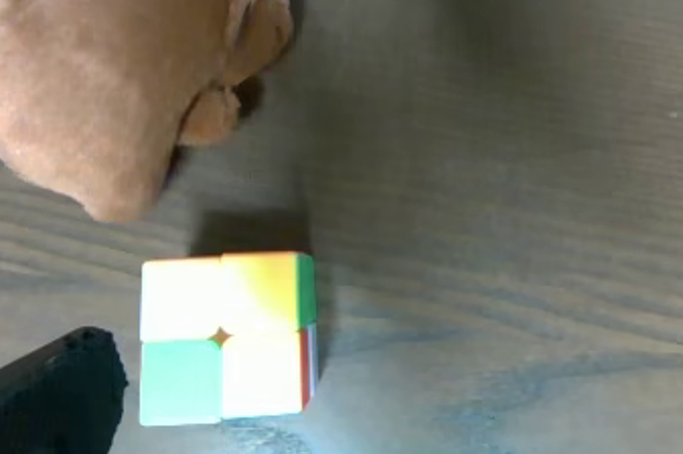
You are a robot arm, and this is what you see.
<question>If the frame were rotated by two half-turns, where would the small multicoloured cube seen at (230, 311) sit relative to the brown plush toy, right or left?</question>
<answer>right</answer>
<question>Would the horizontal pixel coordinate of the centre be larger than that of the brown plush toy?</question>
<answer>yes</answer>
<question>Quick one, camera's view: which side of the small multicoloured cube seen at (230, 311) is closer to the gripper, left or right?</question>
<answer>right</answer>
